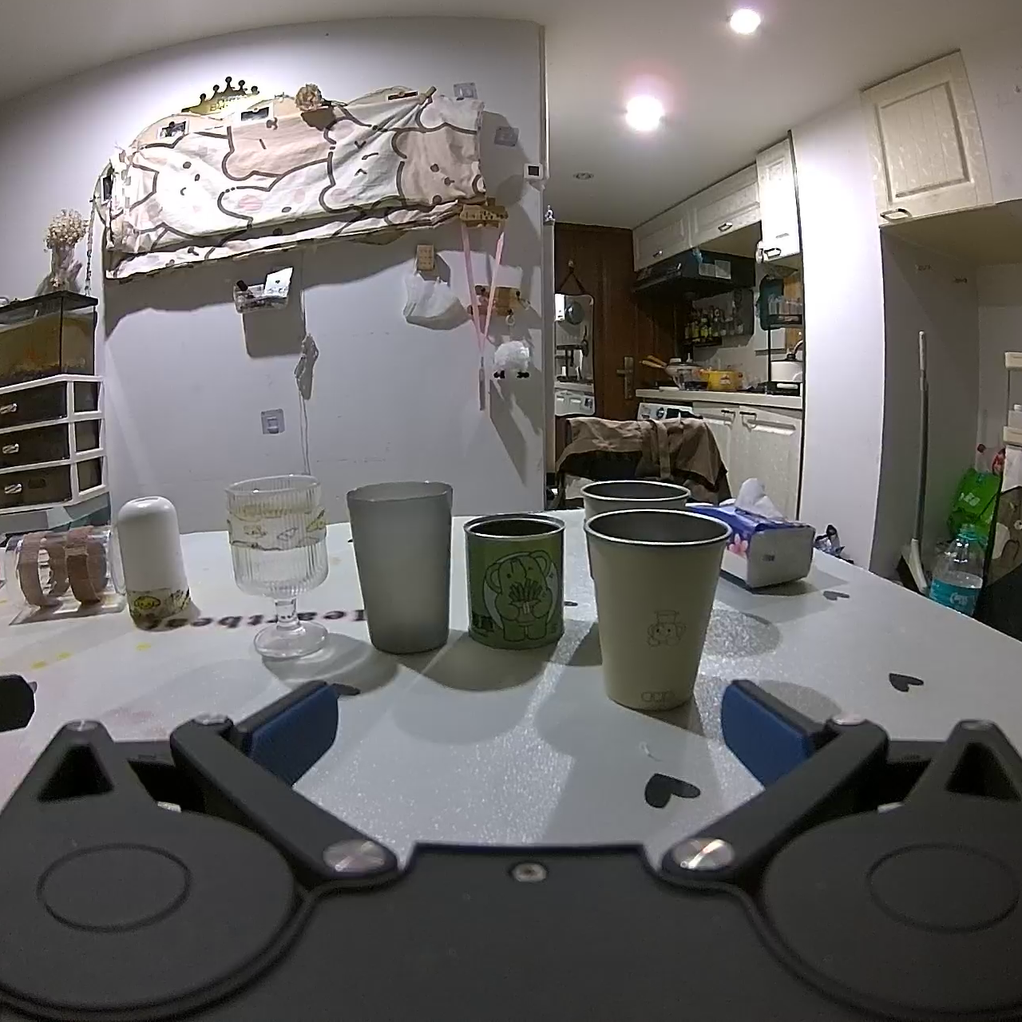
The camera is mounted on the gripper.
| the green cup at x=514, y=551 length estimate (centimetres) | 10 |
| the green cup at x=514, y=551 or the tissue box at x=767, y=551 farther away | tissue box |
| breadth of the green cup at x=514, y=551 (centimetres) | 7 |
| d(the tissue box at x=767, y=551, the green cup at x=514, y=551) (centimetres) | 25 |
